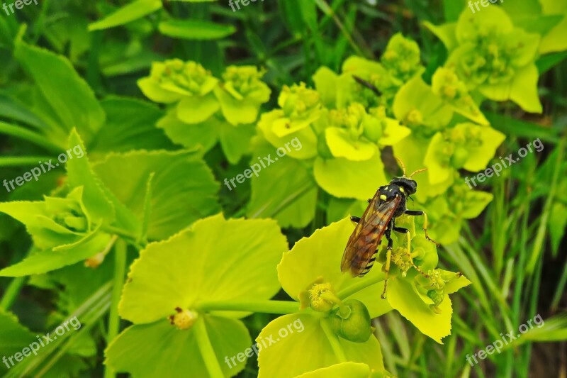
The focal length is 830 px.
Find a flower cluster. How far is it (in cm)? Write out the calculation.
Position in the image: (208, 104)
Opposite edges: (138, 83), (256, 118)
Size in pixels = √((256 − 138)² + (118 − 83)²) = 123 px
Physical size ≈ 2.1 cm
Distance = focal length × physical size ÷ size in pixels = 830 × 2.1 ÷ 123 = 14.2 cm
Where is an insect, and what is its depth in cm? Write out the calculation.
Position in the image: (380, 226)
Opposite edges: (354, 276), (417, 169)
Size in pixels = √((417 − 354)² + (276 − 169)²) = 124 px
Physical size ≈ 1.6 cm
Distance = focal length × physical size ÷ size in pixels = 830 × 1.6 ÷ 124 = 10.7 cm
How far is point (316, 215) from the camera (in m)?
0.148
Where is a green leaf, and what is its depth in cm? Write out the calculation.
Position in the image: (205, 269)
Opposite edges: (122, 296), (285, 242)
Size in pixels = √((285 − 122)² + (296 − 242)²) = 172 px
Physical size ≈ 2.4 cm
Distance = focal length × physical size ÷ size in pixels = 830 × 2.4 ÷ 172 = 11.6 cm
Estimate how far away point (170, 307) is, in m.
0.120
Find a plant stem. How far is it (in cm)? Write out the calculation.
Position in the image: (250, 306)
Opposite edges: (196, 306), (298, 307)
Size in pixels = √((298 − 196)² + (307 − 306)²) = 102 px
Physical size ≈ 1.3 cm
Distance = focal length × physical size ÷ size in pixels = 830 × 1.3 ÷ 102 = 10.6 cm
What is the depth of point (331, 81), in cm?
14.1
